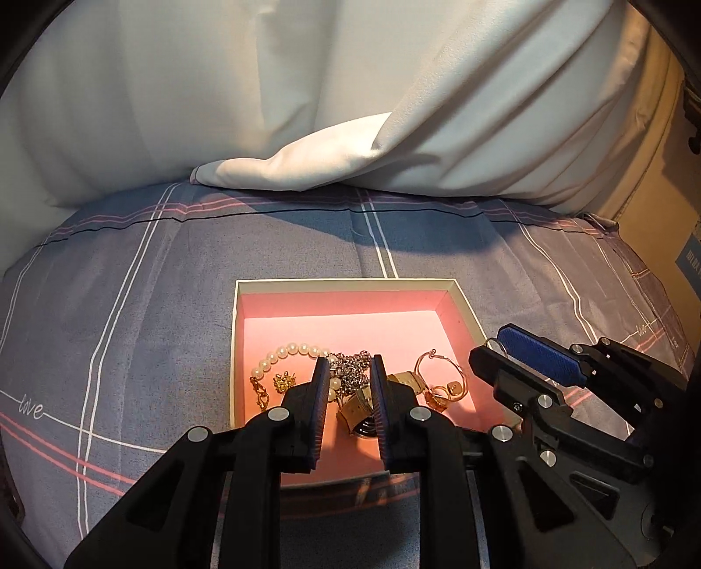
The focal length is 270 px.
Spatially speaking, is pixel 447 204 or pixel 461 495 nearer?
pixel 461 495

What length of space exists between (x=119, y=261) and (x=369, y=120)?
13.66 inches

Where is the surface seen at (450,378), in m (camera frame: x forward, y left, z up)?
(0.231, -0.094, -0.078)

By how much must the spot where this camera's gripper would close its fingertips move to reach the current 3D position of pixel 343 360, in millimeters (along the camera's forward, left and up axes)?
(85, 6, -19)

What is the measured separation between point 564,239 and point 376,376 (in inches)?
22.84

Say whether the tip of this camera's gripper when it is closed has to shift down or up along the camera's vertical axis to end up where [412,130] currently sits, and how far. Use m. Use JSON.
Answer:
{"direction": "up", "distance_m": 0.177}

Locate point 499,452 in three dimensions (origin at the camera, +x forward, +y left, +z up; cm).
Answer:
(5.8, -4.2, -4.5)

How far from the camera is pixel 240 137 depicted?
0.311 meters

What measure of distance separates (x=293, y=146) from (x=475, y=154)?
22.8 cm

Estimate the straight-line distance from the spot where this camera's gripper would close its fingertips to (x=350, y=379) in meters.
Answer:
0.083

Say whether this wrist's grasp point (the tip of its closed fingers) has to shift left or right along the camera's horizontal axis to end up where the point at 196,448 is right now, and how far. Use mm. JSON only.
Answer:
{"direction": "left", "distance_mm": 45}

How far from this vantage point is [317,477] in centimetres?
15.7

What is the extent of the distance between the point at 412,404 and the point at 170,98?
1.268 feet

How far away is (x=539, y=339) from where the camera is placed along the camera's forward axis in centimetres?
11.8

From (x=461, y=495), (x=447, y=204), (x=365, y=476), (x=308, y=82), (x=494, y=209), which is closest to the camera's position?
(x=461, y=495)

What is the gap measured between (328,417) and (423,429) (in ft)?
0.438

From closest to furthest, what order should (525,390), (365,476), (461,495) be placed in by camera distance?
(461,495) < (525,390) < (365,476)

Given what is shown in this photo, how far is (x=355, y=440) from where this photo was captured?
7.10 inches

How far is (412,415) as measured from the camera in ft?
0.256

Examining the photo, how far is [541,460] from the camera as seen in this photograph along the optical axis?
0.168ft

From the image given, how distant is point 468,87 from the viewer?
19.9 cm

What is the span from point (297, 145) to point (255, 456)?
30.5cm

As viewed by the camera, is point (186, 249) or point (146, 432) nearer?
point (146, 432)

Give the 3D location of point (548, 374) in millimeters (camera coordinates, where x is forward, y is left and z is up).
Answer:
(112, -107, -43)

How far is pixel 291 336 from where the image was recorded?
23.0 cm

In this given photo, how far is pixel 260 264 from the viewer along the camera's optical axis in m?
0.278

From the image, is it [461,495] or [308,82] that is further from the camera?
[308,82]
